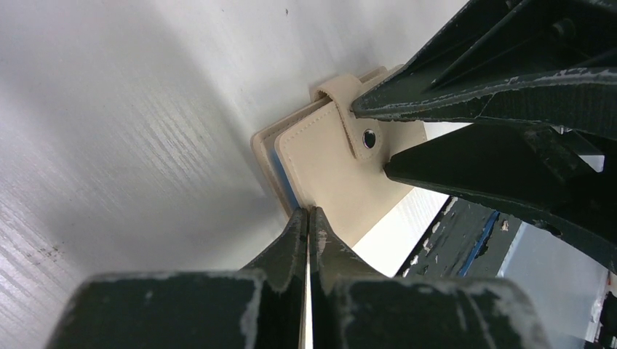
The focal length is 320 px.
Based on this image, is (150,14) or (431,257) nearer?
(150,14)

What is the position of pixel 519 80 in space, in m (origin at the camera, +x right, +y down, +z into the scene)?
(0.060, -0.028, 0.091)

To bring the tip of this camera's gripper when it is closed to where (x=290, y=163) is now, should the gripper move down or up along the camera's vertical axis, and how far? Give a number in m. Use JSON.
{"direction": "up", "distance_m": 0.024}

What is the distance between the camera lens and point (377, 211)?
6.84 inches

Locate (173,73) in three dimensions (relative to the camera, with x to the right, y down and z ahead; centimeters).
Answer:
(-5.4, -3.9, 12.0)

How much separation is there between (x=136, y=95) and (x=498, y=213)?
31.3 cm

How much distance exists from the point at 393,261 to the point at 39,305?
7.10 inches

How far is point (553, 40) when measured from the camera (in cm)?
10.7

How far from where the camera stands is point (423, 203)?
0.229 meters

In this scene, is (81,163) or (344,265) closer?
(344,265)

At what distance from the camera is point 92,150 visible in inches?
4.12

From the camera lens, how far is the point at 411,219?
0.220 m

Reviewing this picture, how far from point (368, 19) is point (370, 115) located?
7.8 centimetres

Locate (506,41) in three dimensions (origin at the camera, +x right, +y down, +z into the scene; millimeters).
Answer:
(70, -49, 113)

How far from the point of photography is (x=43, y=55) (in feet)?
0.315

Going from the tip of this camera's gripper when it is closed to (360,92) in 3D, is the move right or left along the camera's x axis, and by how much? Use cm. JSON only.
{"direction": "right", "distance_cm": 2.6}

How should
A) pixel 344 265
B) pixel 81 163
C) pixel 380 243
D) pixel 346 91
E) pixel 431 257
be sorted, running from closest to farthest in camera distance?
pixel 344 265
pixel 81 163
pixel 346 91
pixel 380 243
pixel 431 257

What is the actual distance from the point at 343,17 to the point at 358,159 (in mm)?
80

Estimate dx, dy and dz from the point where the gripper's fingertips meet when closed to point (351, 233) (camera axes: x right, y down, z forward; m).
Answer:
(0.021, 0.011, 0.013)

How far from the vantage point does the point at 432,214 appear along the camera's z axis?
237 mm

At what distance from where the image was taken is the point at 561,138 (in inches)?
5.42

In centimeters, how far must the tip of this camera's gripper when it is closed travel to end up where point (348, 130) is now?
4.5

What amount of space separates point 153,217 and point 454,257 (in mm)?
231

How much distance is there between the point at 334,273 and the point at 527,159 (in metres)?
0.115

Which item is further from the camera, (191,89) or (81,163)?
(191,89)

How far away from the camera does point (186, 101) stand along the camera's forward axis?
0.123 meters

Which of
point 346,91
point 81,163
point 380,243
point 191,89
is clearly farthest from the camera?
point 380,243
